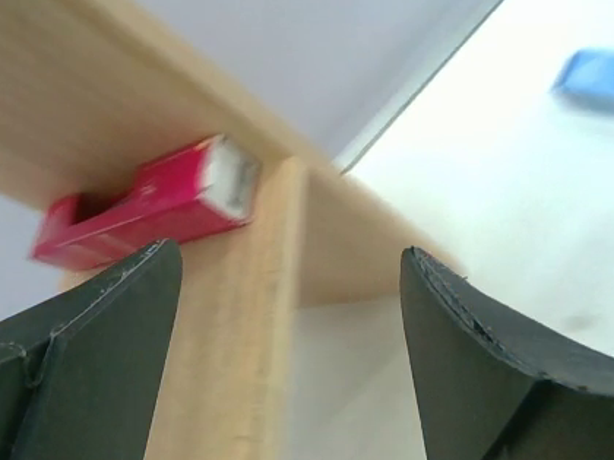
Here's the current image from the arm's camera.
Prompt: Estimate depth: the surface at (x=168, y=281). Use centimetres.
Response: Roughly 14.3 centimetres

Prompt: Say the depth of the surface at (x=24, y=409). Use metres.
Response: Roughly 0.074 metres

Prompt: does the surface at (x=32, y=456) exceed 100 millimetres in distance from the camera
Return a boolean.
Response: False

